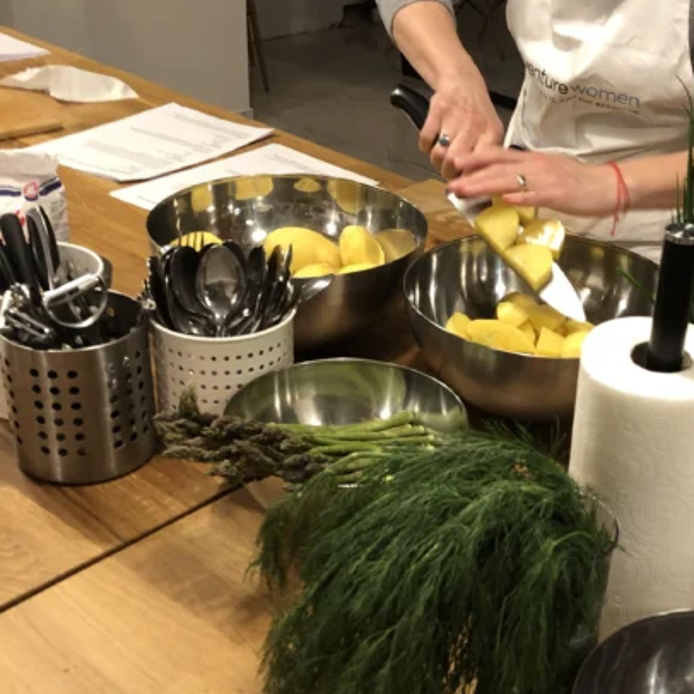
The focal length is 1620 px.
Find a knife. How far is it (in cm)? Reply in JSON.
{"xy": [476, 207], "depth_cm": 169.7}
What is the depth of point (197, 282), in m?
1.541
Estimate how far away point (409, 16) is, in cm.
205.1
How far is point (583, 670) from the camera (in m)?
1.217
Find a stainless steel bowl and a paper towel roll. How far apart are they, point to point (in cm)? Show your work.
Stainless steel bowl: at (315, 214), depth: about 186.8 cm
Paper towel roll: at (655, 462), depth: about 121.4 cm
Offset in the image plane: about 43.0 cm
Depth offset = 186.8 - 121.4 = 65.4 cm
Straight-line distance = sqrt(offset in the image plane^2 + depth offset^2) = sqrt(43.0^2 + 65.4^2) = 78.3 cm
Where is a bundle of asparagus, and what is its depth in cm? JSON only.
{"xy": [286, 443], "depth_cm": 138.1}
